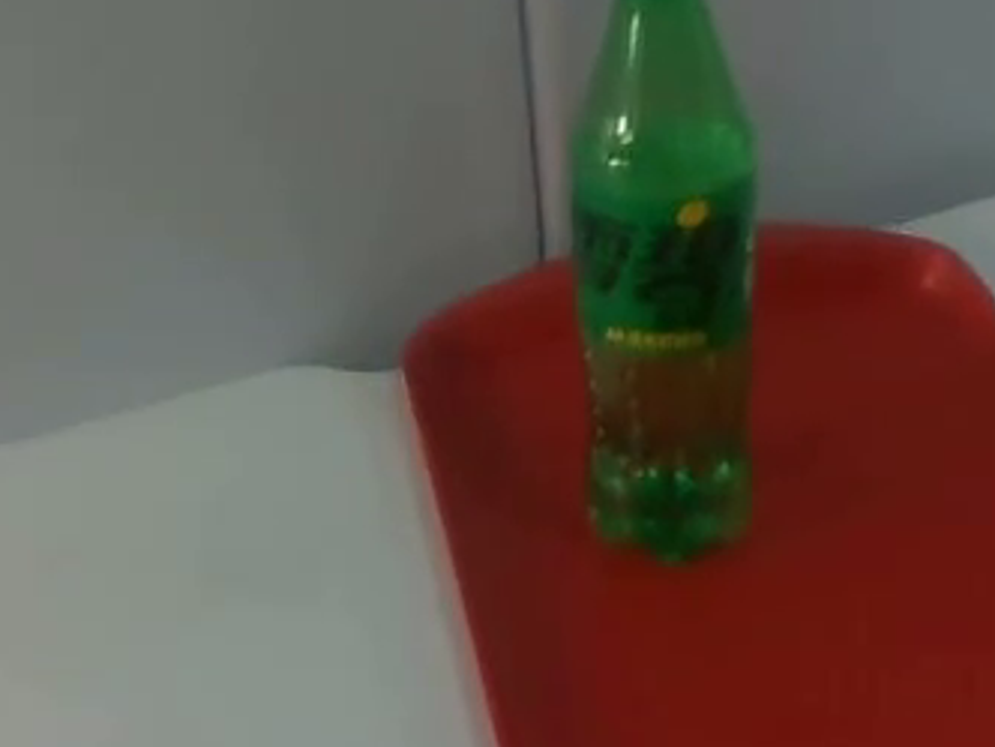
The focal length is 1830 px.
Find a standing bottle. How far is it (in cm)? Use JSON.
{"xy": [669, 259], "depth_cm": 60.2}
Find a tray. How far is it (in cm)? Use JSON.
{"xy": [945, 676], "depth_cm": 62.8}
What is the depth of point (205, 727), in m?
0.64
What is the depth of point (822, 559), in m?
0.68
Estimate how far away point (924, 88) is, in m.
0.87
